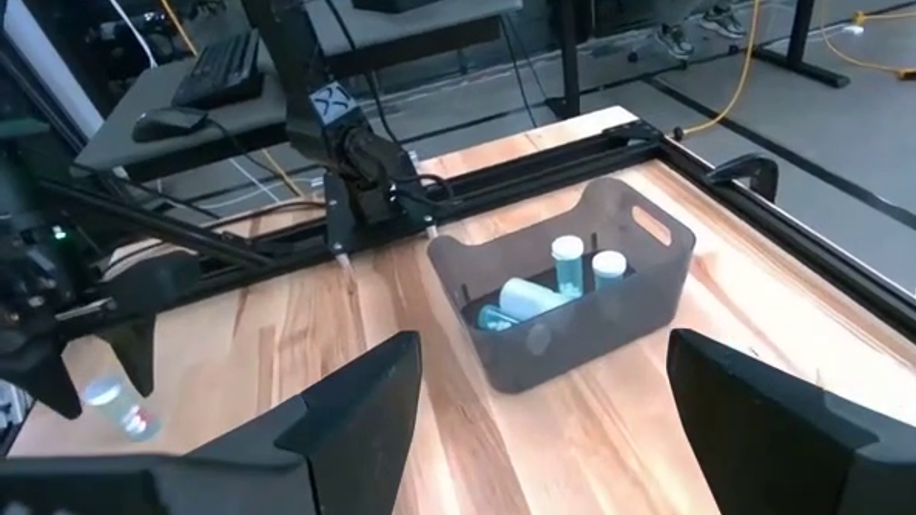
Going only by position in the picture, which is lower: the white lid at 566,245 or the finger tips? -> The finger tips are lower in the picture.
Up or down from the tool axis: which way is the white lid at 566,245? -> Go down.
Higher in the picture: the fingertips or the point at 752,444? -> The fingertips are higher in the picture.
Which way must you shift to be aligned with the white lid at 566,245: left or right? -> Confirmed: right.
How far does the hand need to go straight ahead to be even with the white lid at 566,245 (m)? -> Close to 0.311 meters.
